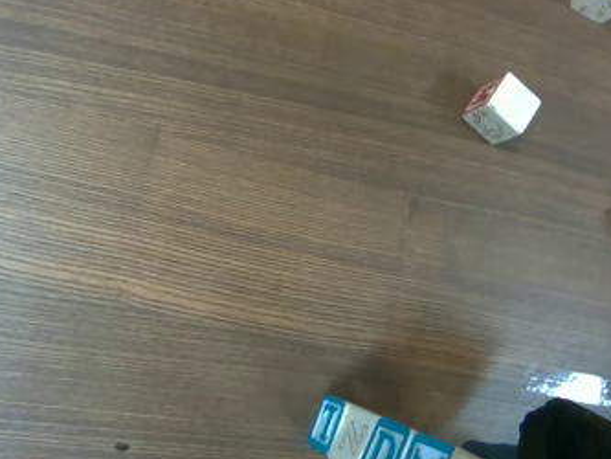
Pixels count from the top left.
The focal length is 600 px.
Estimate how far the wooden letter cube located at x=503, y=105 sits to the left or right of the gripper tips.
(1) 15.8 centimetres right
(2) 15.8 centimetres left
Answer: (1)
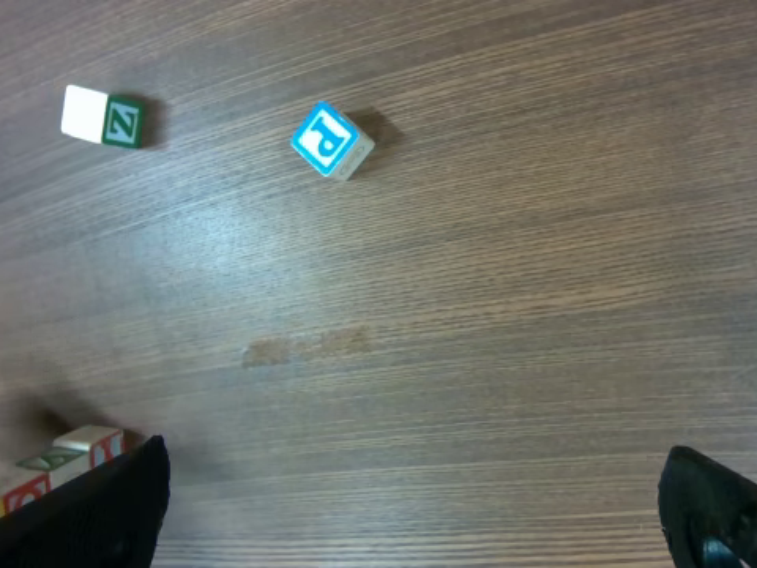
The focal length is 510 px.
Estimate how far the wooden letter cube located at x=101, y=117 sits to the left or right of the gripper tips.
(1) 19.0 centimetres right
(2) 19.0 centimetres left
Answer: (2)
